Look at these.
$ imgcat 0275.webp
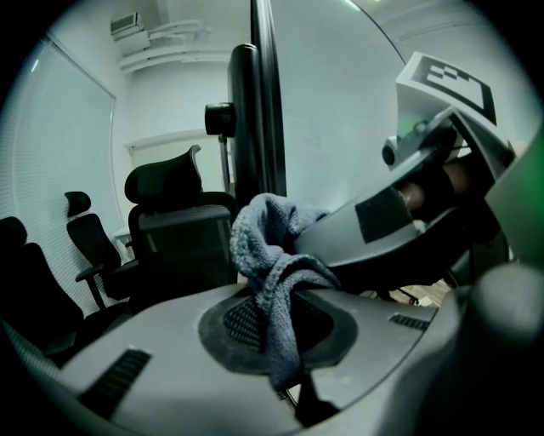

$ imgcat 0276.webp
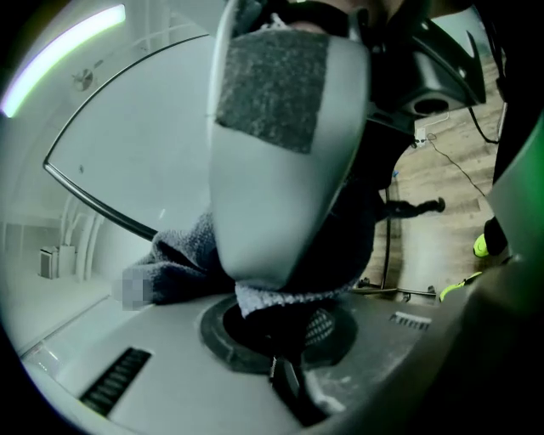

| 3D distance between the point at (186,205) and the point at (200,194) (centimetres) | 3 |
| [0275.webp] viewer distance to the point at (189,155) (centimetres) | 26 |
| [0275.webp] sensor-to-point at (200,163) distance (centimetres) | 133 |
